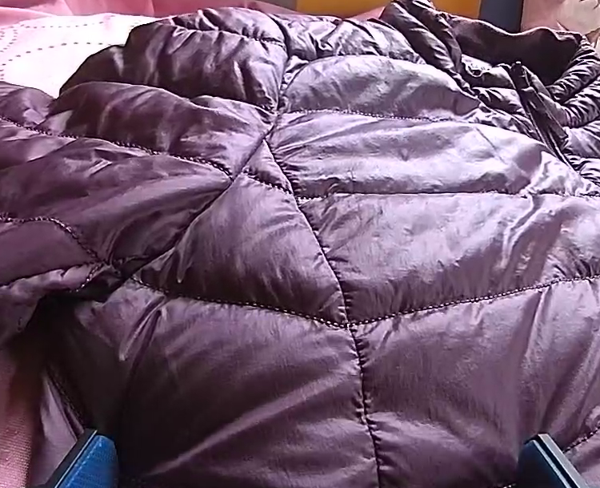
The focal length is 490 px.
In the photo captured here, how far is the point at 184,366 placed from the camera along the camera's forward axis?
115mm

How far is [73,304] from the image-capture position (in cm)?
12.5

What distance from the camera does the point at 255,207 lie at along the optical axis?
14.9 cm

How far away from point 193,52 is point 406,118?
0.104m

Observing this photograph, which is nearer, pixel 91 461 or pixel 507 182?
pixel 91 461

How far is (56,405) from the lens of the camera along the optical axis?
0.386ft

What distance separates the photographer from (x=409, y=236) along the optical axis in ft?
0.496

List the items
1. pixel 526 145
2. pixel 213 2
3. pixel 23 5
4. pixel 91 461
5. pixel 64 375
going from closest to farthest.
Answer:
pixel 91 461
pixel 64 375
pixel 526 145
pixel 23 5
pixel 213 2

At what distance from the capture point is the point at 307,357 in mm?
118

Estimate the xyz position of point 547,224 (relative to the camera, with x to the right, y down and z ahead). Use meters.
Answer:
(0.090, -0.009, 0.165)

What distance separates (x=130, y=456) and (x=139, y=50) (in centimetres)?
18.2

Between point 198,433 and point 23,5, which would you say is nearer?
point 198,433

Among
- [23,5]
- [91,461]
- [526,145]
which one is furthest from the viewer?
[23,5]

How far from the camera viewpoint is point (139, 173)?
151 millimetres

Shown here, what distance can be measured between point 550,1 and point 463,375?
3.414 feet

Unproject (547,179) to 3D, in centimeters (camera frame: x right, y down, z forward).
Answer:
(10.7, -3.1, 19.6)

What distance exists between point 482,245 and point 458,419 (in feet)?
0.210

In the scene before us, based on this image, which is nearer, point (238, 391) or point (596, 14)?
point (238, 391)

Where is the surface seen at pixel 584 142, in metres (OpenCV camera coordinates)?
(0.164, -0.064, 0.250)

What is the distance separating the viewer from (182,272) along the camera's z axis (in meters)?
0.133

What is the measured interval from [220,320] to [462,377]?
0.063 m

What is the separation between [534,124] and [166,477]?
26.2cm

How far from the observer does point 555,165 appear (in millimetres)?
209
